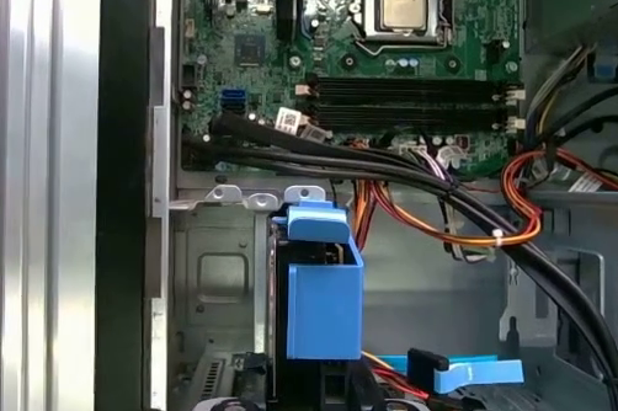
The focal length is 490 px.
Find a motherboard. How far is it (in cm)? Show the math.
Pixel: (351, 7)
Endpoints: (181, 29), (520, 29)
Span in the image = 520 − 181 = 339 px
Physical span ≈ 24.6 cm
Distance from the camera = focal length × physical span / span in the image = 490 × 24.6 / 339 = 35.6 cm
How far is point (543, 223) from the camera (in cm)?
32.4
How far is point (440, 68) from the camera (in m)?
0.351
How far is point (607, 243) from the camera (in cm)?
26.0
